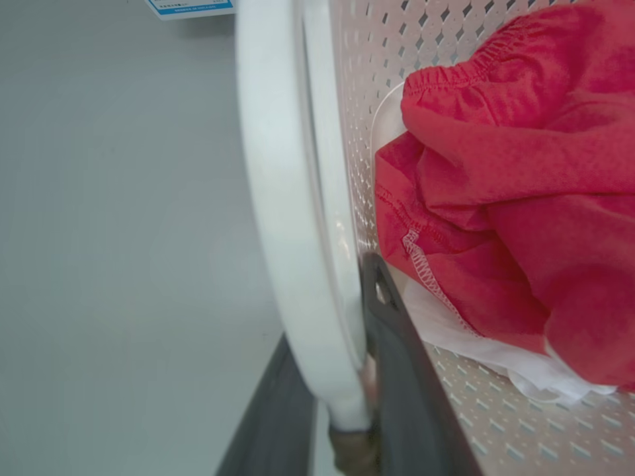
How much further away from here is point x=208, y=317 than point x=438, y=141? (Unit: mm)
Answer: My estimate is 76 mm.
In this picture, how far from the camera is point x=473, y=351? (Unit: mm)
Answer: I'd say 136 mm.
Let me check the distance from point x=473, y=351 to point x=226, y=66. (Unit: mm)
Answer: Roughly 232 mm in a straight line.
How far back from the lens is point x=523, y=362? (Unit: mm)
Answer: About 125 mm.
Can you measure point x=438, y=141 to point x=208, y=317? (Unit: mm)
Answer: Close to 172 mm.
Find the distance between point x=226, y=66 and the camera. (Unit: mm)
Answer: The camera is 230 mm from point x=226, y=66.
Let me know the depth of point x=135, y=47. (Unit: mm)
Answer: It's 235 mm away.
